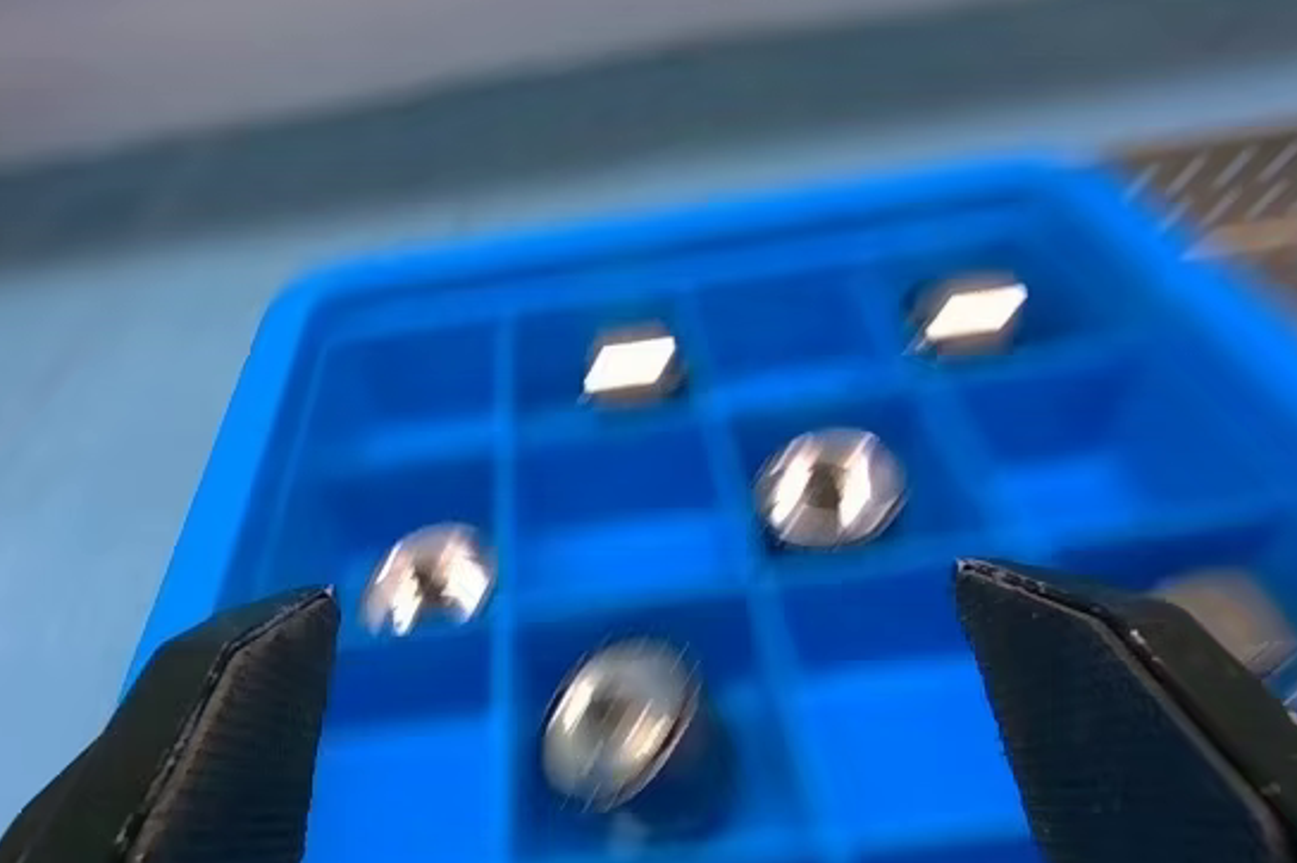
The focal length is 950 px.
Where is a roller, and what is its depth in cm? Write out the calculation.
Pixel: (618, 725)
Endpoints: (561, 795), (672, 646)
Size in pixels = √((672 − 561)² + (795 − 646)²) = 186 px
Real size ≈ 3.8 cm
Distance = focal length × real size ÷ size in pixels = 950 × 3.8 ÷ 186 = 19.4 cm
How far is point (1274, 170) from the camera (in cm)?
34.0
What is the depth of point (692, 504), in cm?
24.8
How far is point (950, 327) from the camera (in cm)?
26.3
